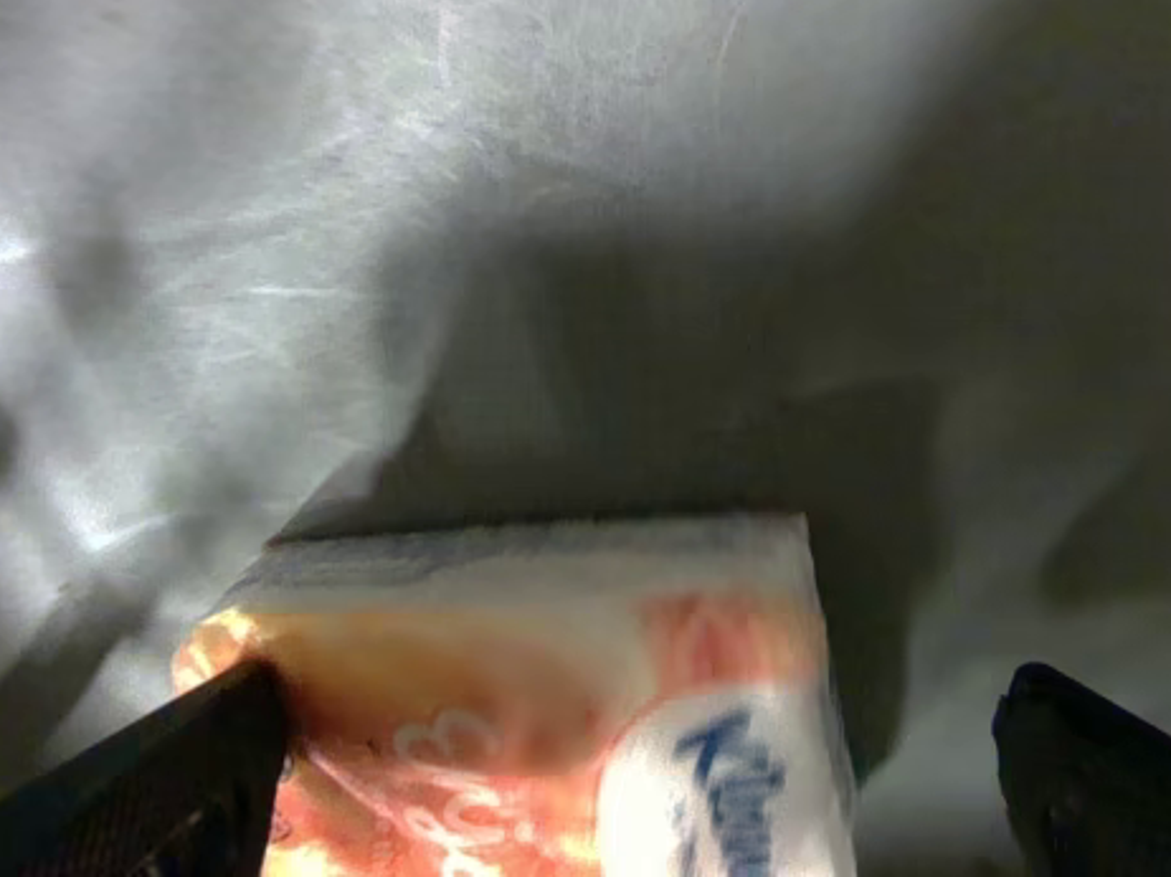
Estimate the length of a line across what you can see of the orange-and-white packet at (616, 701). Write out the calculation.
True size ≈ 5.9 cm
Endpoints: (291, 711), (831, 695)
Size in pixels = √((831 − 291)² + (711 − 695)²) = 540 px
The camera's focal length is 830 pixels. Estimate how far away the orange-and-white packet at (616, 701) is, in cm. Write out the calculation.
Depth = focal length × true size / size in pixels = 830 × 5.9 / 540 = 9.1 cm
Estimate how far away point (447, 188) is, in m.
0.088
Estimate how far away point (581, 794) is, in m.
0.087
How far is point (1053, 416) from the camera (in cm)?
9.5
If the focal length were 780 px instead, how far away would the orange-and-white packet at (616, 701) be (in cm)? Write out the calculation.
Depth = focal length × true size / size in pixels = 780 × 5.9 / 540 = 8.5 cm
